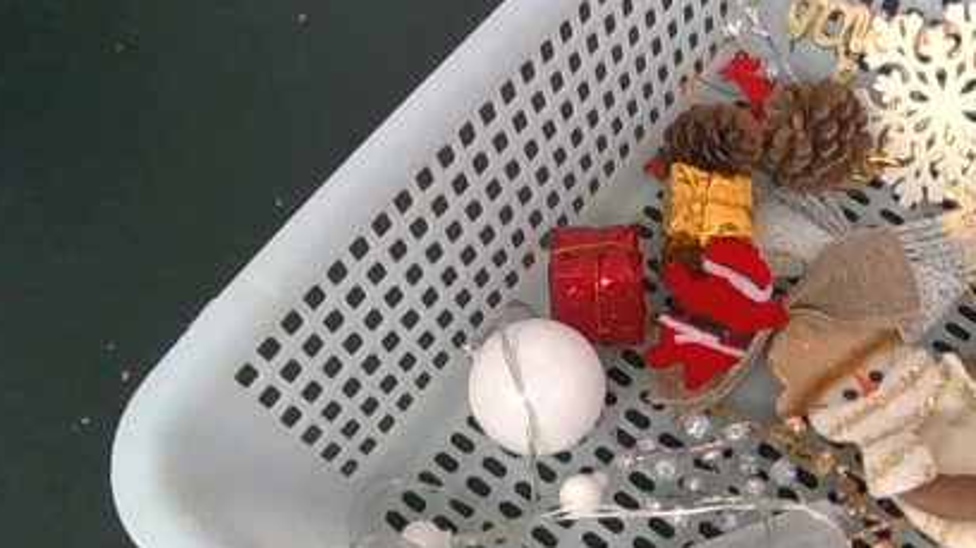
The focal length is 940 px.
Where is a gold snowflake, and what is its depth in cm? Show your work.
Location: (955, 96)
Opposite edges: (955, 3), (971, 197)
Span in pixels = √((971 - 955)² + (197 - 3)²) = 195 px
Physical span ≈ 7.3 cm
Distance from the camera = focal length · physical span / span in pixels = 940 · 7.3 / 195 = 35.2 cm
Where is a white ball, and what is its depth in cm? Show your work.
Location: (534, 386)
Opposite edges: (487, 338), (585, 436)
Span in pixels = √((585 - 487)² + (436 - 338)²) = 139 px
Physical span ≈ 4.8 cm
Distance from the camera = focal length · physical span / span in pixels = 940 · 4.8 / 139 = 32.5 cm
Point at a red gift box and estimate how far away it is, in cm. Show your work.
Location: (599, 283)
Opposite edges: (598, 228), (598, 343)
Span in pixels = 343 - 228 = 115 px
Physical span ≈ 4.2 cm
Distance from the camera = focal length · physical span / span in pixels = 940 · 4.2 / 115 = 34.3 cm
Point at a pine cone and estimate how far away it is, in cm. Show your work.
Location: (814, 132)
Opposite edges: (816, 80), (816, 190)
Span in pixels = 190 - 80 = 110 px
Physical span ≈ 4.3 cm
Distance from the camera = focal length · physical span / span in pixels = 940 · 4.3 / 110 = 36.7 cm
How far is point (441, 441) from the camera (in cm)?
35.8
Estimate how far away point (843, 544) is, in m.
0.30
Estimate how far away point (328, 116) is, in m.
0.42
